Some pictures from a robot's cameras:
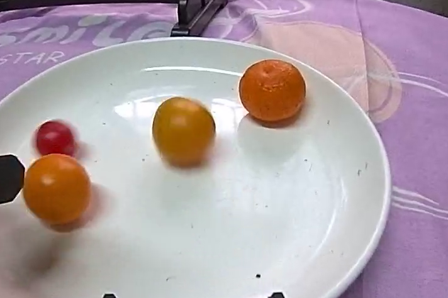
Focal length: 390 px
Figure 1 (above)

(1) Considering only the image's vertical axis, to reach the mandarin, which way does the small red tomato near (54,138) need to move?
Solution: up
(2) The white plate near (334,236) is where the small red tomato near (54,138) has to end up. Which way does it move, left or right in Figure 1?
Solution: right
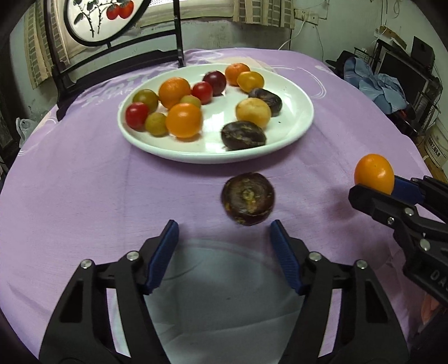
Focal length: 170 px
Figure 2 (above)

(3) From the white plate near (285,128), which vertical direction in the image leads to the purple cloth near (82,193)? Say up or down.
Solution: down
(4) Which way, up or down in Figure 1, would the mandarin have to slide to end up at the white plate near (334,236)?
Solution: down
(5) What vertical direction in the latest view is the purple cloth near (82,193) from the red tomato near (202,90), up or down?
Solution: down
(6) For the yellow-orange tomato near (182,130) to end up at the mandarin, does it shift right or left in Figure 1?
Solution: right
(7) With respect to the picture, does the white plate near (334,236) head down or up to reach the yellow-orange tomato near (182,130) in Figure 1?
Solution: up
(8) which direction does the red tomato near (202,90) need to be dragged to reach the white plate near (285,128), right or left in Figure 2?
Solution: right
